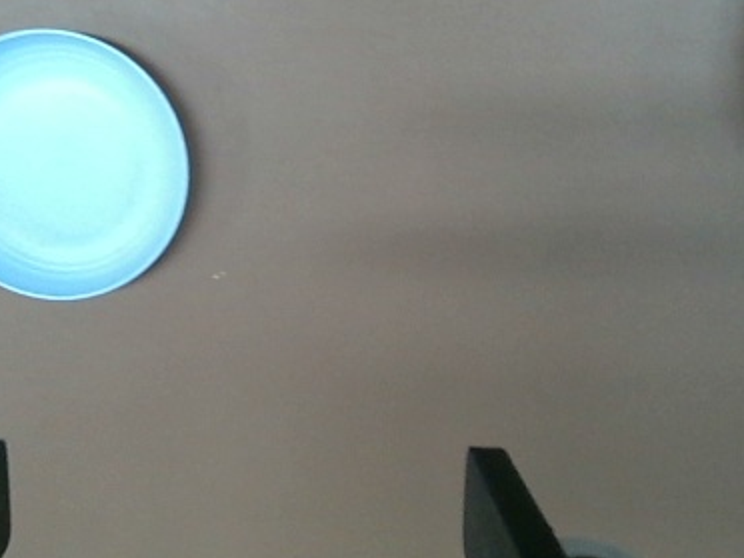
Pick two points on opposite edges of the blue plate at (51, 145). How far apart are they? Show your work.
Actual size ≈ 19.7 cm
Opposite edges: (53, 31), (53, 299)
Size in pixels = 299 - 31 = 268 px
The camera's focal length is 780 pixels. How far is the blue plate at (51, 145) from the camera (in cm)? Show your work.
Distance from the camera = focal length × actual size / size in pixels = 780 × 19.7 / 268 = 57.3 cm
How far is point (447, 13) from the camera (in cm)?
55.0
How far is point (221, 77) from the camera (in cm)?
56.6
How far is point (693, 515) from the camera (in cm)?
62.1
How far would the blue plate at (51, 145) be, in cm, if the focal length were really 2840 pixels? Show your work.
Distance from the camera = focal length × actual size / size in pixels = 2840 × 19.7 / 268 = 208.8 cm
